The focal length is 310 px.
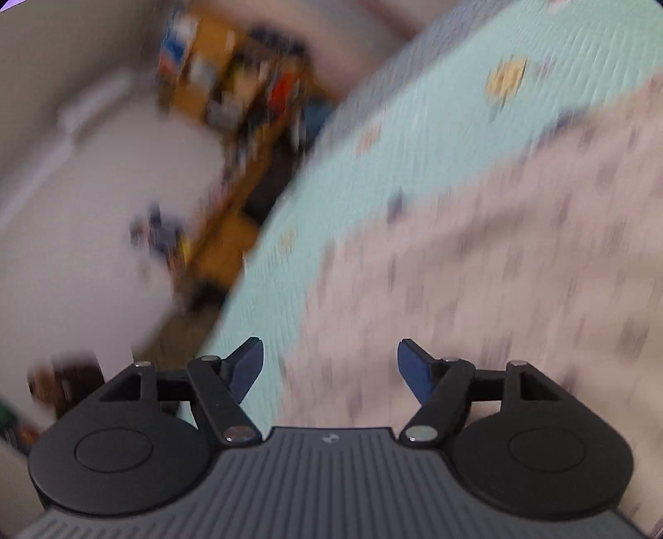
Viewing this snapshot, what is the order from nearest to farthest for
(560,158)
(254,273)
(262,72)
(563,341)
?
1. (563,341)
2. (560,158)
3. (254,273)
4. (262,72)

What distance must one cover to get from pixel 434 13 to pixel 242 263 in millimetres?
2289

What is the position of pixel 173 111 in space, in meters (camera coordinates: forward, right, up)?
(2.403, -1.522, 1.510)

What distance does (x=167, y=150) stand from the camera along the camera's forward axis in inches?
90.24

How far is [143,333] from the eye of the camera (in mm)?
1776

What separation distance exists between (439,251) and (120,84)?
3.141 m

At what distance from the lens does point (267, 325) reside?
1.712 feet

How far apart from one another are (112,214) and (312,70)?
75.49 inches

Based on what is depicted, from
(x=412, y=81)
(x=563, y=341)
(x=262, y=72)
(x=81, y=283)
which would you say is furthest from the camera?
(x=262, y=72)

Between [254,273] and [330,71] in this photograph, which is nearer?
[254,273]

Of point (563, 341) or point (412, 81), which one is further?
point (412, 81)

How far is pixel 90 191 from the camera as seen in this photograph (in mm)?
1783

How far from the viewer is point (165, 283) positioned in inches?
77.33

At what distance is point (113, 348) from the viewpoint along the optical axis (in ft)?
5.338

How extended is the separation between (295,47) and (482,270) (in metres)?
2.531

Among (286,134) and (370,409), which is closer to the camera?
(370,409)

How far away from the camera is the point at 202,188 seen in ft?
7.794

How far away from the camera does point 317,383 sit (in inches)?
11.00

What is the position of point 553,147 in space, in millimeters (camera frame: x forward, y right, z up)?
(196, 186, 103)

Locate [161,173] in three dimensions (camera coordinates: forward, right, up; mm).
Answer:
(2198, -1411, 798)

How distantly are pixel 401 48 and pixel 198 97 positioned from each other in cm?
174.3

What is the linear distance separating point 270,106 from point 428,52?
1738 millimetres

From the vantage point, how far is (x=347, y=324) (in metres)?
0.291
